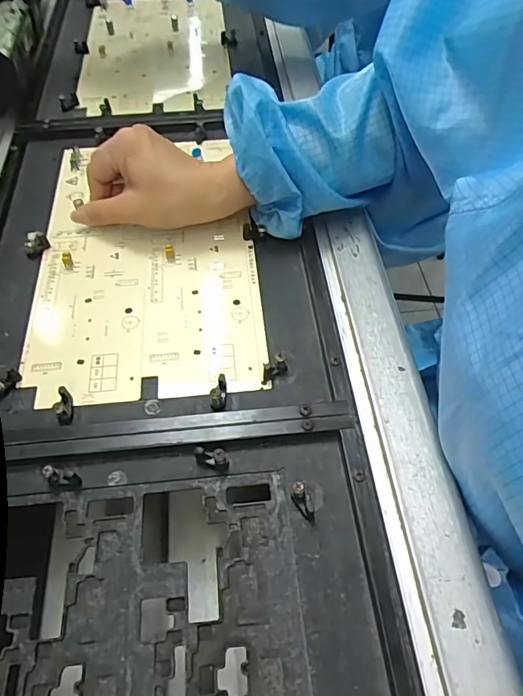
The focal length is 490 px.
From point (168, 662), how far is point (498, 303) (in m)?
0.24

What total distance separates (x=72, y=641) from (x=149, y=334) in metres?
0.19

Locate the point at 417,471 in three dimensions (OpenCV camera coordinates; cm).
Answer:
(9.3, 7.4, 29.1)

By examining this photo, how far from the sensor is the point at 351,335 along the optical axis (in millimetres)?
352

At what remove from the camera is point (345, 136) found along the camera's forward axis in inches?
14.01

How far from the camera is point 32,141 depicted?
18.79 inches

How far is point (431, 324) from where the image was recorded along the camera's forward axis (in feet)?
1.79

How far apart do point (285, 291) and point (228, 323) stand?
0.06 metres

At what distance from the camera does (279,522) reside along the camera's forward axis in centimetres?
28.4

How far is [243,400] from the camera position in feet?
1.08

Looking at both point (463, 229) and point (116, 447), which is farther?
point (116, 447)

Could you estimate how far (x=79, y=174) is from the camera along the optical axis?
453mm

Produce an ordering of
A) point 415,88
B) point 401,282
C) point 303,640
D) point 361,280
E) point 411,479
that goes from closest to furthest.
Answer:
point 303,640 → point 411,479 → point 415,88 → point 361,280 → point 401,282

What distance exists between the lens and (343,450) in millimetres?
304

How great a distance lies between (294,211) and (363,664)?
303 mm

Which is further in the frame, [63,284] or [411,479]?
[63,284]

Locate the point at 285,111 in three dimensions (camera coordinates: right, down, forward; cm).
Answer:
(1.8, -17.6, 36.3)

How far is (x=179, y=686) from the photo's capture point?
0.780ft

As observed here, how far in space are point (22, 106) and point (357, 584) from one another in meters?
0.51

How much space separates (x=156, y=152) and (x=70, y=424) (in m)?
0.21

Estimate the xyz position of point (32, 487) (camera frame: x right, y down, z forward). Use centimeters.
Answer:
(-13.7, 8.4, 29.0)

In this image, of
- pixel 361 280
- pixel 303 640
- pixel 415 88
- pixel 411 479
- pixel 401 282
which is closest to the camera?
pixel 303 640

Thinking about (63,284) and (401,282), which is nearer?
(63,284)
